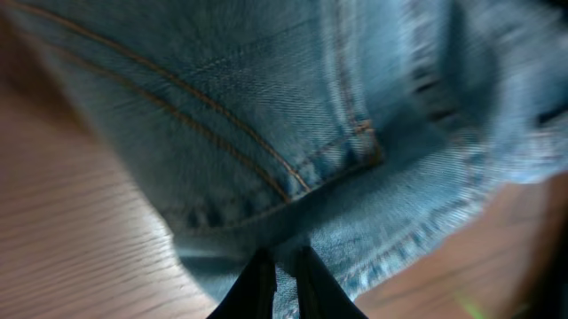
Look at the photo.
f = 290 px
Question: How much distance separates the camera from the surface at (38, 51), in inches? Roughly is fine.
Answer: Around 4 inches.

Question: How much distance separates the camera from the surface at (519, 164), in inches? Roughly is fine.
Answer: Around 8 inches.

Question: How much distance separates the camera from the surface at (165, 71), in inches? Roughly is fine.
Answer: Around 4 inches.

